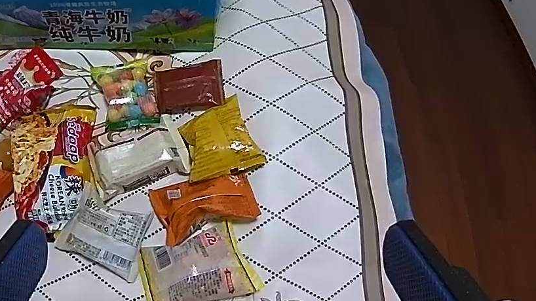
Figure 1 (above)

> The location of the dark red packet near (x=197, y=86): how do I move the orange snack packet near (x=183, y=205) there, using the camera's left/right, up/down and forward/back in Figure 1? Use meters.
right by 0.011 metres, up by 0.134 metres, forward by 0.090 metres
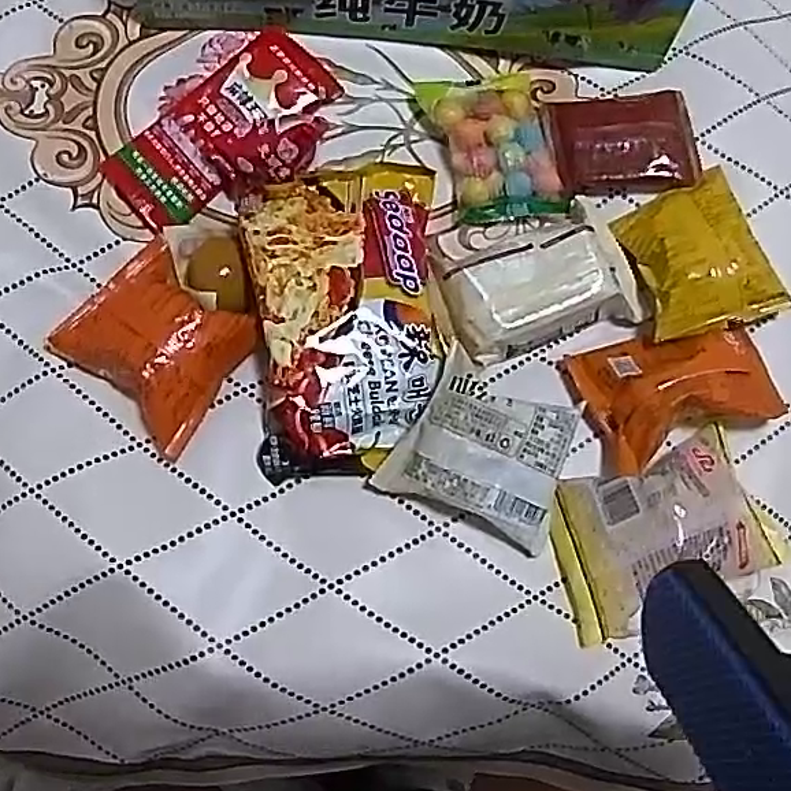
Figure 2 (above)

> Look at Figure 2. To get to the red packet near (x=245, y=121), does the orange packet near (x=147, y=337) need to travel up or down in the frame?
up
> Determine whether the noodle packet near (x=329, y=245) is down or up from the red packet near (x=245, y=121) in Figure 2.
down
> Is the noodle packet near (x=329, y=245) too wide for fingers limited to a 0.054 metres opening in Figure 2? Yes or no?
yes
